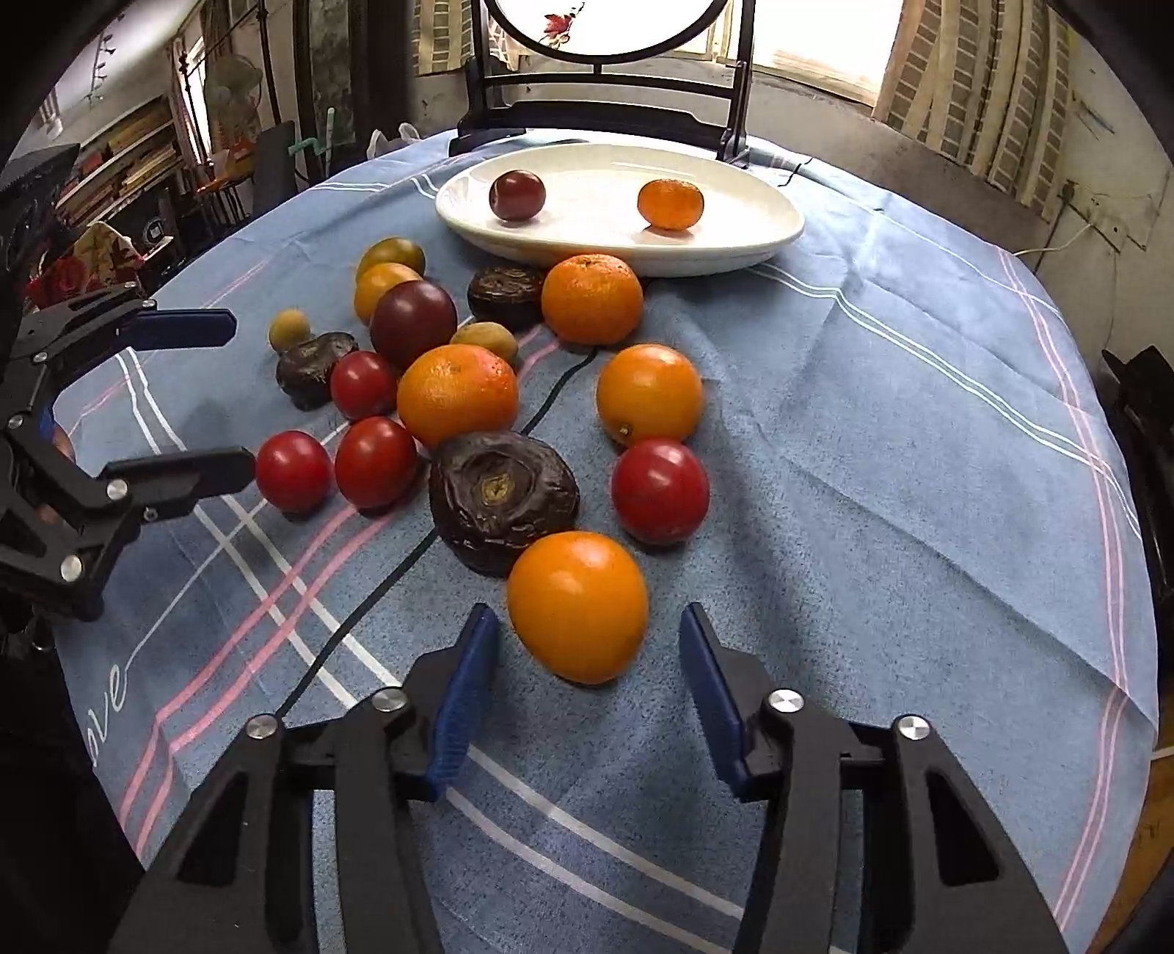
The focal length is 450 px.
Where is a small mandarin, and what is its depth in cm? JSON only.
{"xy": [670, 204], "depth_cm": 23.6}
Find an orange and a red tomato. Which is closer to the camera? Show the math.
Orange: at (578, 606), depth ~ 10.1 cm
Red tomato: at (292, 472), depth ~ 13.1 cm
Compare the depths: 10.1 < 13.1
Answer: orange
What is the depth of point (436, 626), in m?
0.12
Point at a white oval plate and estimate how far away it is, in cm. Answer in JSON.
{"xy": [764, 221], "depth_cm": 26.6}
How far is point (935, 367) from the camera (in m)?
0.20
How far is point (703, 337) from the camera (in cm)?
18.6
